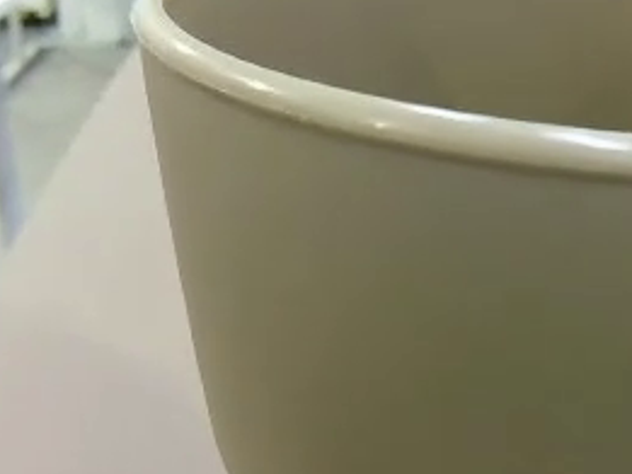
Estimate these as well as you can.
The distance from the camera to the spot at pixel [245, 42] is 10.4 cm.
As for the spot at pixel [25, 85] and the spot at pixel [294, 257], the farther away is the spot at pixel [25, 85].
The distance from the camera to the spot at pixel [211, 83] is 6.0 cm.
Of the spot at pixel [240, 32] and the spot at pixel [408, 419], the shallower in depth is the spot at pixel [408, 419].
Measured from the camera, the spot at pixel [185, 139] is 6.7 cm away.
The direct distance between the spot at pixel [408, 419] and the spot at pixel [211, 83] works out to 2.9 cm.
